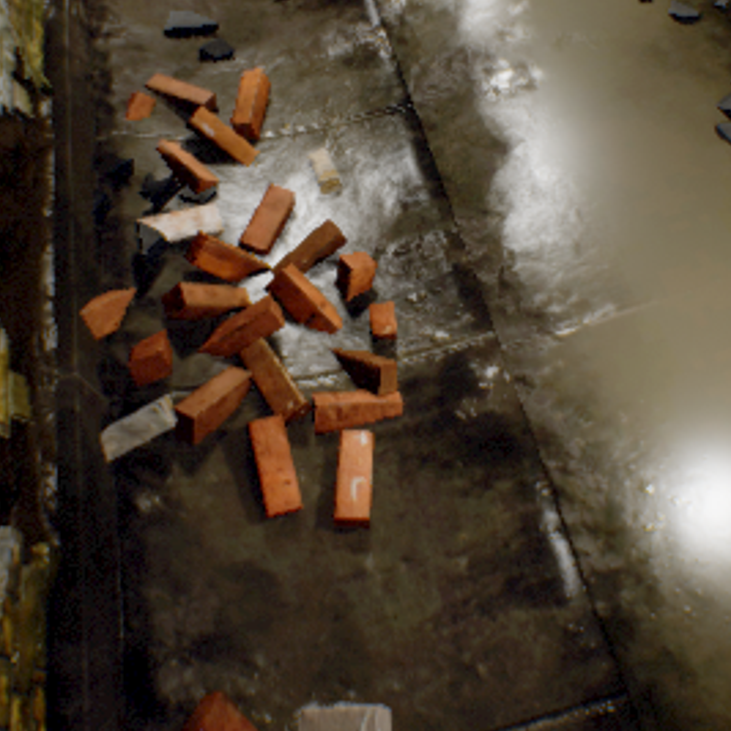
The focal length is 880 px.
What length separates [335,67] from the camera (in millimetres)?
4062

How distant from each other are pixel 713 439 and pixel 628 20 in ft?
7.01

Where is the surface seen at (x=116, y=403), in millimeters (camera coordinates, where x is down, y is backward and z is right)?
(102, -3094, -844)

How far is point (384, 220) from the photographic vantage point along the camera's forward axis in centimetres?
362

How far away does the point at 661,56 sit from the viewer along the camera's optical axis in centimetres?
389

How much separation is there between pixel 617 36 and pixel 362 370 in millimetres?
2147

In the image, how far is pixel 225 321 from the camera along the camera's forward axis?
332 cm

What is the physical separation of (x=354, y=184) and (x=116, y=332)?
1.19 meters

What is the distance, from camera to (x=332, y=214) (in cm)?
366

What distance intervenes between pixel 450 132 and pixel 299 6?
1.12m

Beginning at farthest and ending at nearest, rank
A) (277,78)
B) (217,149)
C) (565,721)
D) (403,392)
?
(277,78) → (217,149) → (403,392) → (565,721)

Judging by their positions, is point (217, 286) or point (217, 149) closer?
point (217, 286)

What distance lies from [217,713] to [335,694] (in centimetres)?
37

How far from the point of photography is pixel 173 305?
3213 mm

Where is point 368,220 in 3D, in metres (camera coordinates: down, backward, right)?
(-0.63, -3.63, 0.02)

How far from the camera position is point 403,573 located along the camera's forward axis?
117 inches

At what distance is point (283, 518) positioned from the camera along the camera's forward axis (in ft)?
9.93

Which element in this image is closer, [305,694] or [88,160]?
[305,694]

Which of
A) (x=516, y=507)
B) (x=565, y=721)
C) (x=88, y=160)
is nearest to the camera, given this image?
(x=565, y=721)

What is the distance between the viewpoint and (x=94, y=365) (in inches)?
120

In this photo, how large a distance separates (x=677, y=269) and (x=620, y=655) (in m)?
1.44

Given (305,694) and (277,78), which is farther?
(277,78)

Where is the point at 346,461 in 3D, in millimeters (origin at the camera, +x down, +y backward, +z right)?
(299, -3093, -59)
